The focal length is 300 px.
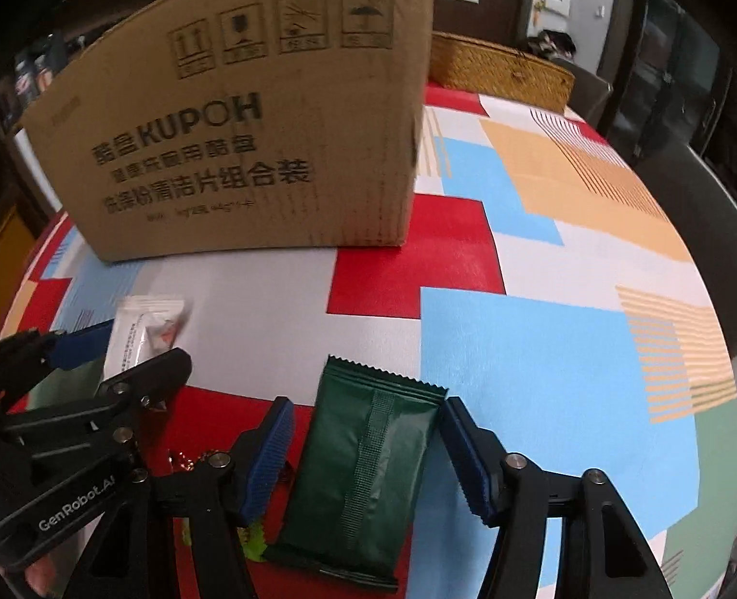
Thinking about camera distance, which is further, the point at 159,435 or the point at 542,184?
the point at 542,184

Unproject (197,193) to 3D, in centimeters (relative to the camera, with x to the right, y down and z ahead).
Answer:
(-8.5, -5.5, 12.4)

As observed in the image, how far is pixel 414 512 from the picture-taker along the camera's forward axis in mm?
93

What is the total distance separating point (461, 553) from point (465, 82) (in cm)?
53.3

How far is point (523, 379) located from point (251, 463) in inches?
4.75

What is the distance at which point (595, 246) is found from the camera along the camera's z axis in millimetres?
178

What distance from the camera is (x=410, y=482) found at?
92 millimetres

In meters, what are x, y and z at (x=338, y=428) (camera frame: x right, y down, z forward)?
(-0.011, 0.048, 0.103)

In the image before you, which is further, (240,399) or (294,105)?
(240,399)

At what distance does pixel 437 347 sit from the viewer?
134 mm

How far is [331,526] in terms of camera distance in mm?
79

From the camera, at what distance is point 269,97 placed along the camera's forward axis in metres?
0.09

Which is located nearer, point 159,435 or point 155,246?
point 159,435

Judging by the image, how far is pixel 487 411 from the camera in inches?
4.57

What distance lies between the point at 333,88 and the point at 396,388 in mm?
116

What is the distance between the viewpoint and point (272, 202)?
0.13m

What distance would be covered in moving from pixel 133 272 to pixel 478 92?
19.98 inches
